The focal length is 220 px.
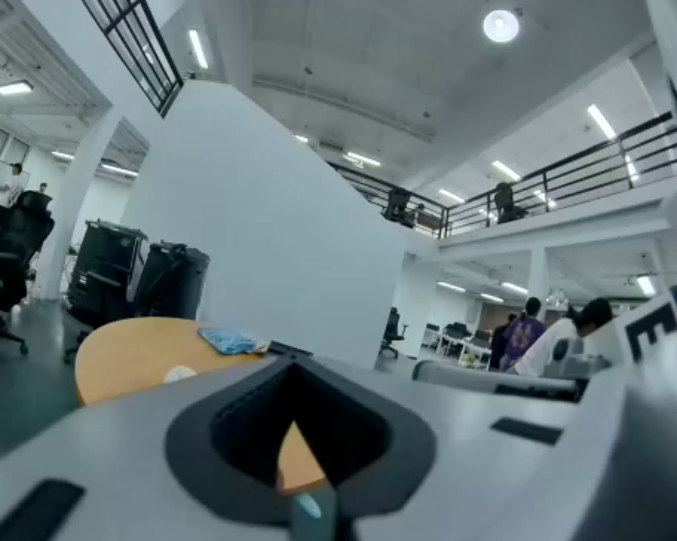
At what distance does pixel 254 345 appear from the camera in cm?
94.2

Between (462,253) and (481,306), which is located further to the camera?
(481,306)

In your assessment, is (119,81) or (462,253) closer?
(119,81)

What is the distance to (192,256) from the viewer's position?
1.82m

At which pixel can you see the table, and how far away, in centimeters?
(126, 352), 47.9 centimeters

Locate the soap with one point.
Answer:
[178,375]

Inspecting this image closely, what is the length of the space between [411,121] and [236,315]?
6411 mm

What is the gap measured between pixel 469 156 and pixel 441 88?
1720 mm

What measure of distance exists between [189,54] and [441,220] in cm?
721.5

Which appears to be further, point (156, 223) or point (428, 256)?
point (428, 256)

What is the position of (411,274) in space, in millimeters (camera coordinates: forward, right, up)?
(6132, 2005, -117)

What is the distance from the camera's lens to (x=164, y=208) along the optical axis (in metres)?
2.20

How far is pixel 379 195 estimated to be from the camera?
17.740ft

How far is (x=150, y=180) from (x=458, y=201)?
9.12 m

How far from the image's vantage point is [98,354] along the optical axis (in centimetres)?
38.7

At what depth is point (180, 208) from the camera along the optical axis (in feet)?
7.42

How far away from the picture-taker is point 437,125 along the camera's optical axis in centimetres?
535.2

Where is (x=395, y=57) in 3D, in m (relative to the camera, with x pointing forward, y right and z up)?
(3.576, 1.427, 4.429)

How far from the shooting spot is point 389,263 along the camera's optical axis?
304.3cm
